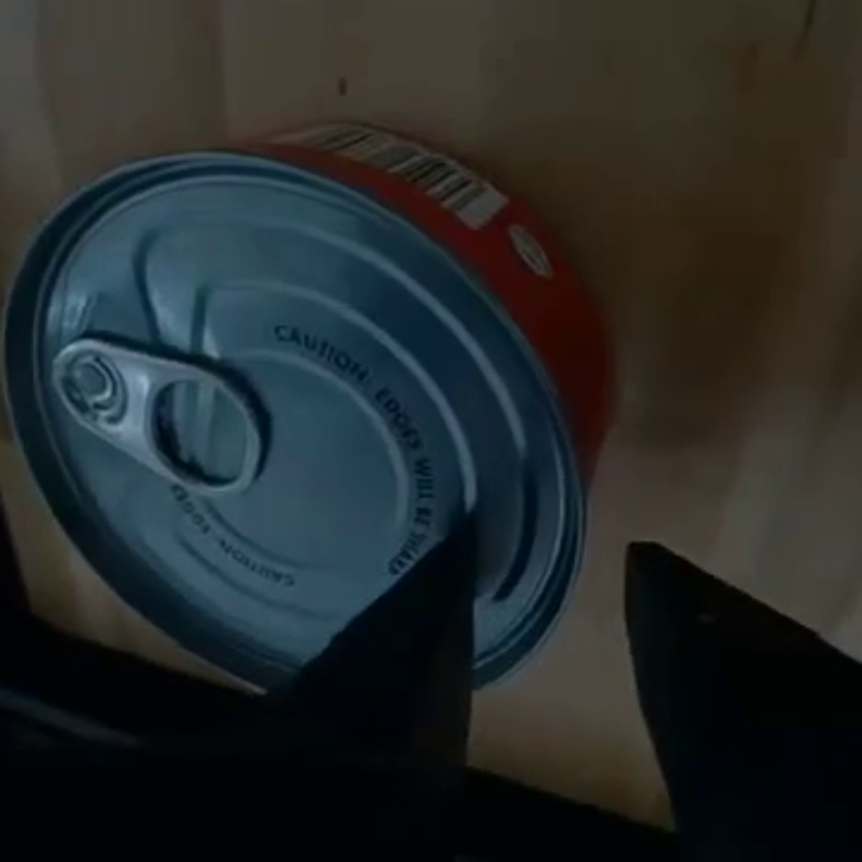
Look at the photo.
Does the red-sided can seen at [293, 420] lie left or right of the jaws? left
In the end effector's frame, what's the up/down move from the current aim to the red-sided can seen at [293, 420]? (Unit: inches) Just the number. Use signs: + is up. 0.9
